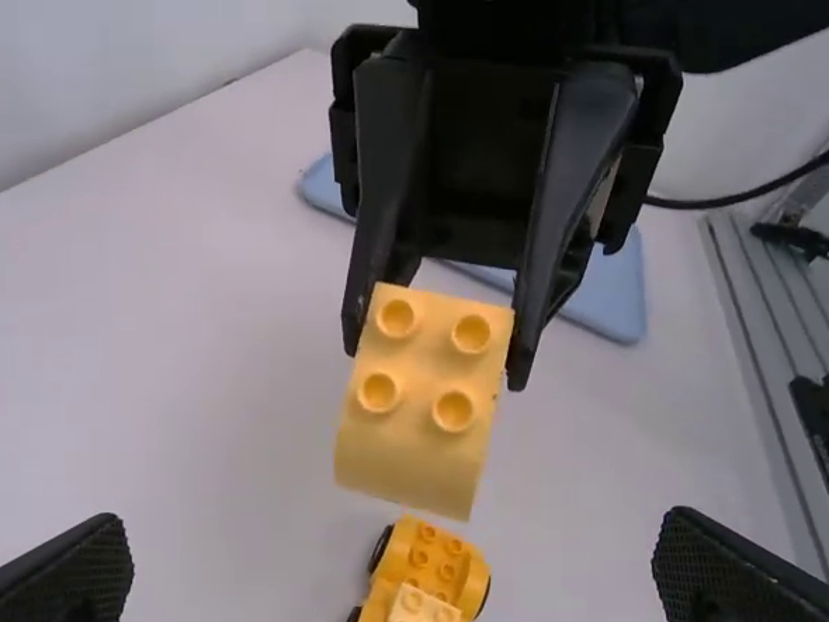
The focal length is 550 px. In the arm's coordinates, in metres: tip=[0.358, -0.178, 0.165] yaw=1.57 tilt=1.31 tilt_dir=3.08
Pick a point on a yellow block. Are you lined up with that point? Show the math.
Yellow block: pixel (426, 399)
Where the gripper would land if it went straight down: below the image
Offset right in the image ≈ 0.006 m
Offset up in the image ≈ 0.028 m
Image right, in the arm's axes = (cos(yaw), sin(yaw)) = (cos(1.57), sin(1.57)) = (0.001, 1.000)
Image up, in the arm's axes = (-sin(yaw), cos(yaw)) = (-1.000, 0.001)
Move = offset right × image right + offset up × image up = 0.006 × (0.001, 1.000) + 0.028 × (-1.000, 0.001) = (-0.028, 0.006) m
Goal = tip + move = (0.358, -0.178) + (-0.028, 0.006) = (0.330, -0.172) m
Distance to move = √((-0.028)² + 0.006²) = 0.029 m
Lined up (within 0.02 m)? 0.029 ≥ 0.02, so no
